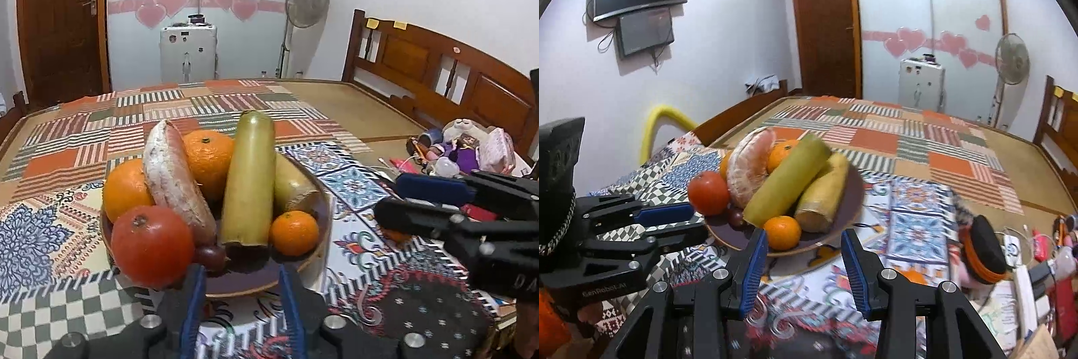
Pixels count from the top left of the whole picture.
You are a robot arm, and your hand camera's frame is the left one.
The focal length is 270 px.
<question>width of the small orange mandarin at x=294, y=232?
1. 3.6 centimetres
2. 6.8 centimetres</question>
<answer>1</answer>
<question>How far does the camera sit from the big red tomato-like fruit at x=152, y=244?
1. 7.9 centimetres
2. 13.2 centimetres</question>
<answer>2</answer>
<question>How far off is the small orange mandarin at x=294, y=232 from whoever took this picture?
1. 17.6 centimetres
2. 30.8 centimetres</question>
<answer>1</answer>
